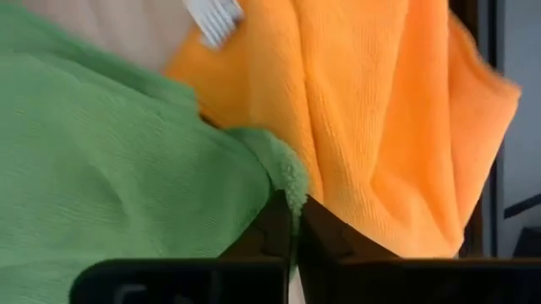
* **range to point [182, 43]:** 0.132m.
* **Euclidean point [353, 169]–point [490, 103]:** 0.116m.
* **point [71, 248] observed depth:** 0.127m.
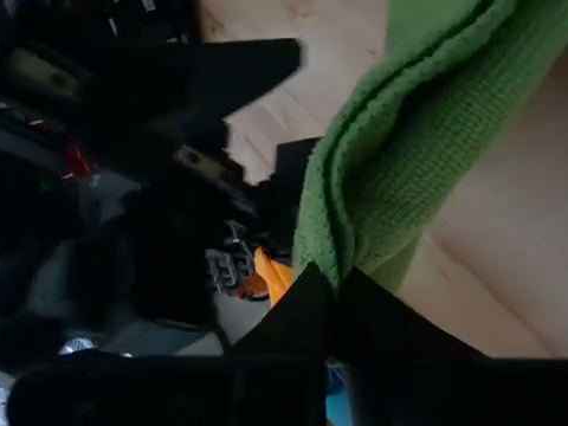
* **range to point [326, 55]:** 0.274m.
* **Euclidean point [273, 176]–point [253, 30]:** 0.212m.
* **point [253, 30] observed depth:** 0.364m.
